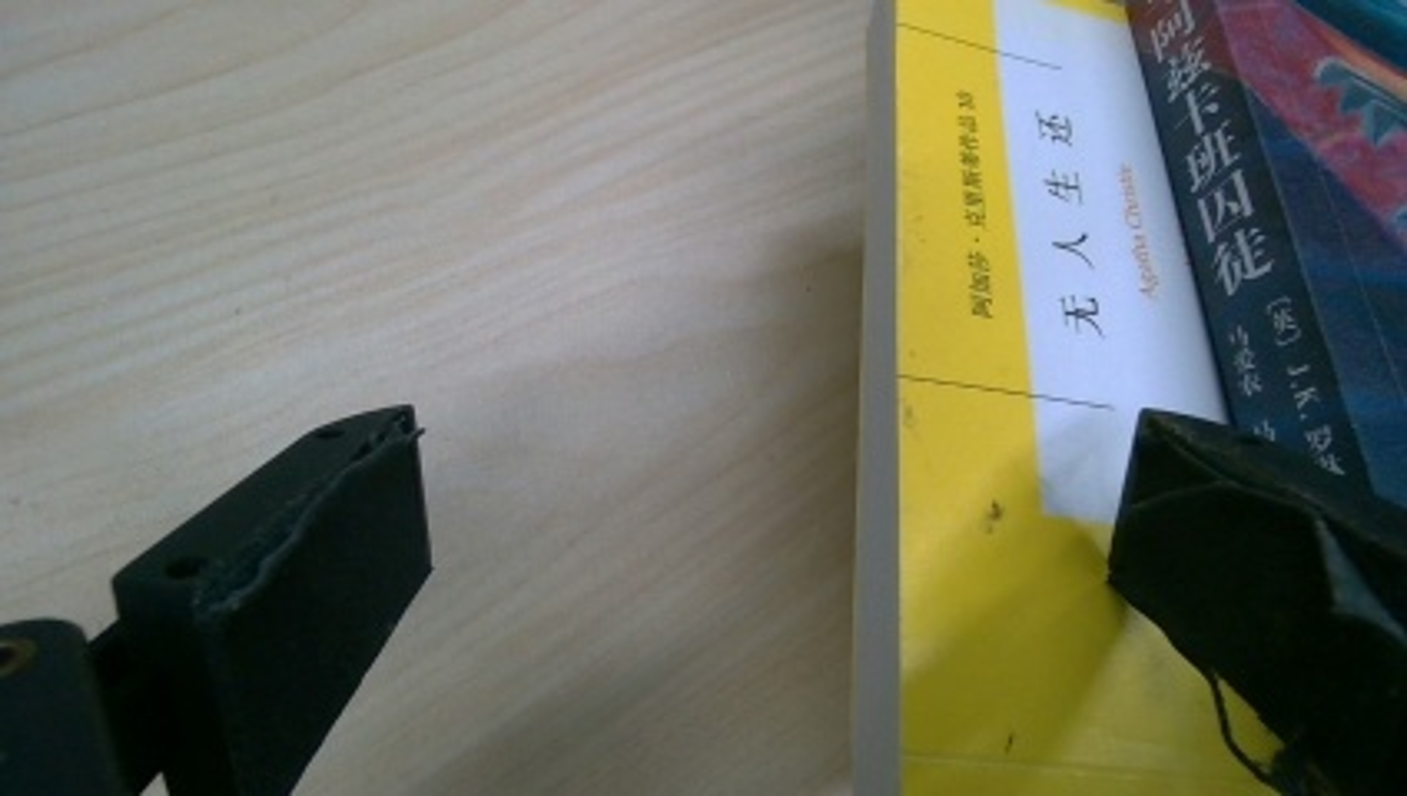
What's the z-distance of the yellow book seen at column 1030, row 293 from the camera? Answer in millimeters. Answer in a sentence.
Seen from the camera, the yellow book seen at column 1030, row 293 lies at a depth of 118mm.
